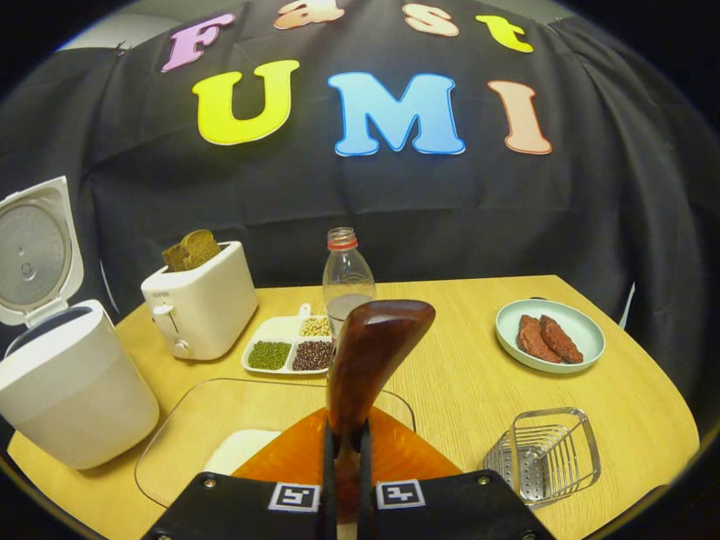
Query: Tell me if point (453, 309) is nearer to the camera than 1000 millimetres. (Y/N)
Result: Y
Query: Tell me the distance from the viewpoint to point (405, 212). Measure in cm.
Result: 72.5 centimetres
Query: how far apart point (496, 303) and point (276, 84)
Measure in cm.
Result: 85.8 centimetres
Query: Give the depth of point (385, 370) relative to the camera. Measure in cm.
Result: 8.9 centimetres
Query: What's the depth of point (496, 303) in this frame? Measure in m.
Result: 0.536 metres
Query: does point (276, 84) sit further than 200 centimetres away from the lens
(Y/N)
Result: N
